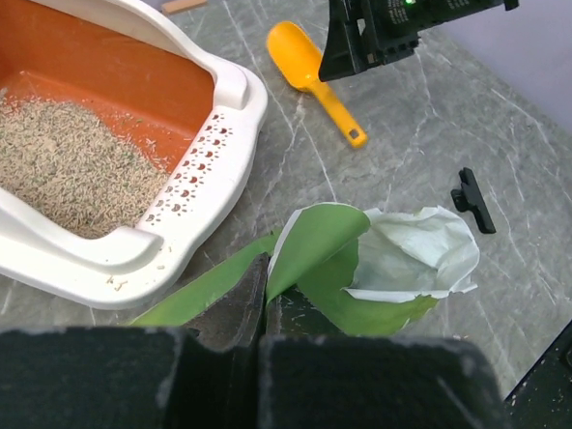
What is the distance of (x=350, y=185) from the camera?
49.6 cm

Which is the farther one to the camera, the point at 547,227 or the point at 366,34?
the point at 547,227

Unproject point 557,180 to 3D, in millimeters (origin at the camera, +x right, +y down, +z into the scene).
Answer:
(405, -51, 557)

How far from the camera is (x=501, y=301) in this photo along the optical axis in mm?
444

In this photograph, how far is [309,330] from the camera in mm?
77

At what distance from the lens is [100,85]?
486 mm

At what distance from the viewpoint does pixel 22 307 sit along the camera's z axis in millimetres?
367

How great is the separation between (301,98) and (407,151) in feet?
0.566

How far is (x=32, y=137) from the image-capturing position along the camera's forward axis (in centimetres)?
44.5

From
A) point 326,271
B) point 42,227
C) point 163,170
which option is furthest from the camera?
point 163,170

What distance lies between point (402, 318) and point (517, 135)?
54.4cm

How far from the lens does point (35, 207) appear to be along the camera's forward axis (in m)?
0.395

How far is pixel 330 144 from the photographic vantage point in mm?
527

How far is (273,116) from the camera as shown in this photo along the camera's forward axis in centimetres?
53.7

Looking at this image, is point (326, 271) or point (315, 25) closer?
point (326, 271)

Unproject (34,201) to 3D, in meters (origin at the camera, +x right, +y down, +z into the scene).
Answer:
(-0.266, -0.014, 0.398)

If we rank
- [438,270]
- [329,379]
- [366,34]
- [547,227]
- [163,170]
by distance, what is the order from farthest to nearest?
[547,227] → [163,170] → [366,34] → [438,270] → [329,379]

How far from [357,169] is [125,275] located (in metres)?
0.331

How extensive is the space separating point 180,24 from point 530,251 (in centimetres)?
61.5

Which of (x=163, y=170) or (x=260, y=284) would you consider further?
(x=163, y=170)

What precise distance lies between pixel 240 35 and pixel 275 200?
0.316m

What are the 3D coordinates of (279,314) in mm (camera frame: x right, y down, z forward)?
(-1, 23, 88)

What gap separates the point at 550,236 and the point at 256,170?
0.404 m
